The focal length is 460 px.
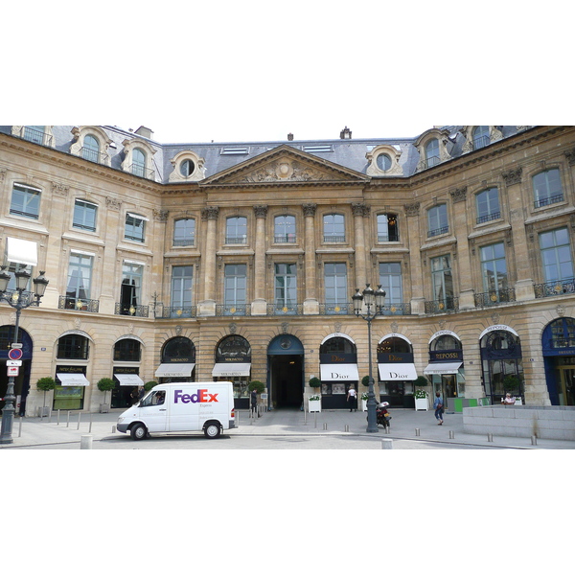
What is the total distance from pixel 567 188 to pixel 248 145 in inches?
949

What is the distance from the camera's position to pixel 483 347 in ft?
92.8

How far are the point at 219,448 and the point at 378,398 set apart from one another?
16998 millimetres

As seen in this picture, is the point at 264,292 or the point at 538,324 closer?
the point at 538,324

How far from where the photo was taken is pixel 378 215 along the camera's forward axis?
33906 mm

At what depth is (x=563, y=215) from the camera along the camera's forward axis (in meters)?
25.7

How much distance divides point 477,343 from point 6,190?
2988 centimetres

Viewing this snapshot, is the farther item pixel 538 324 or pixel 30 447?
pixel 538 324

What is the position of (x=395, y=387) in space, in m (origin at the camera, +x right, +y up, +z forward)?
(7.24, -6.73, 30.91)

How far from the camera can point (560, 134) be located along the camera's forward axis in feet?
85.7

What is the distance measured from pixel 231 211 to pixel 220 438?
1946cm

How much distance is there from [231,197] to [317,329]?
11.5 metres

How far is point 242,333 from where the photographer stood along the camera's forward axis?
3138 centimetres

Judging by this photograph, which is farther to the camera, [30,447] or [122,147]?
[122,147]

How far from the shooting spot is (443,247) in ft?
103

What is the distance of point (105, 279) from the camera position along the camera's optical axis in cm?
3077

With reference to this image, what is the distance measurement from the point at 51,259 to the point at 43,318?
371 centimetres

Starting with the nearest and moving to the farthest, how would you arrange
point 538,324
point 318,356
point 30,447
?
point 30,447
point 538,324
point 318,356

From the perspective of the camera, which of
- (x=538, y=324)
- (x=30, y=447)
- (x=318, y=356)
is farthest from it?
(x=318, y=356)

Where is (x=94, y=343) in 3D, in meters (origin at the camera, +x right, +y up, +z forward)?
(-12.37, -3.59, 29.47)

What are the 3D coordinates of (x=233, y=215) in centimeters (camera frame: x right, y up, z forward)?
(-399, 533, 3388)

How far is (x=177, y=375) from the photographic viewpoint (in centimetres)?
3114

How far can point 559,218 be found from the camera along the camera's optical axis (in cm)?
2589
